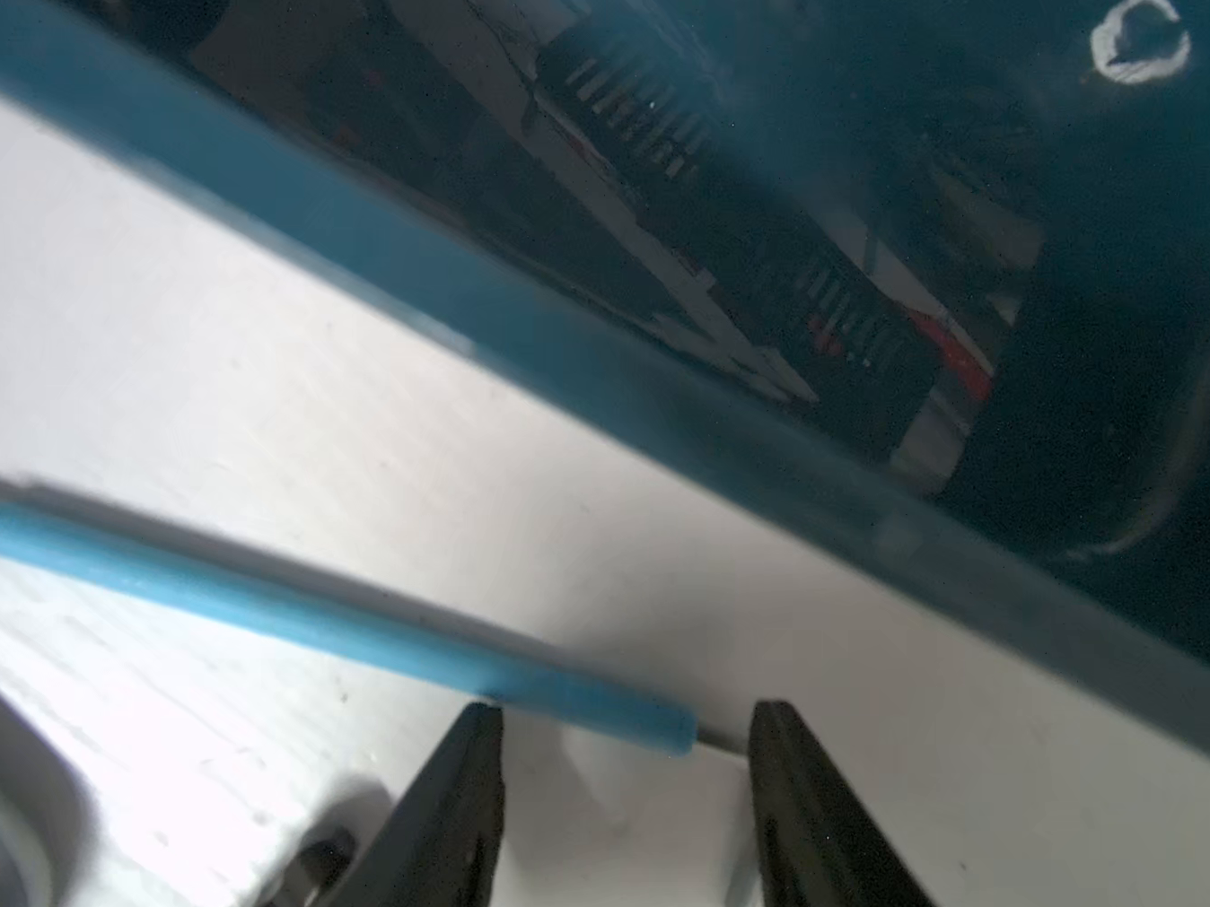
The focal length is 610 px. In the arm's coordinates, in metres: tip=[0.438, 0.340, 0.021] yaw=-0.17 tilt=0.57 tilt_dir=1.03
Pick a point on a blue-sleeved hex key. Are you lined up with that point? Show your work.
Blue-sleeved hex key: at (318, 600)
Going straight down, the gripper lands at: (619, 719)
Gap right in the image ≈ -0.047 m
Gap up in the image ≈ 0.020 m
Image right, in the arm's axes = (cos(yaw), sin(yaw)) = (cos(-0.17), sin(-0.17)) = (0.986, -0.169)
Image up, in the arm's axes = (-sin(yaw), cos(yaw)) = (0.169, 0.986)
Move = gap right × image right + gap up × image up = -0.047 × (0.986, -0.169) + 0.020 × (0.169, 0.986) = (-0.043, 0.028) m
New position = tip + move = (0.438, 0.340) + (-0.043, 0.028) = (0.395, 0.368) m
Length of the move = √((-0.043)² + 0.028²) = 0.051 m
Lined up (within 0.02 m)? 0.051 ≥ 0.02, so no
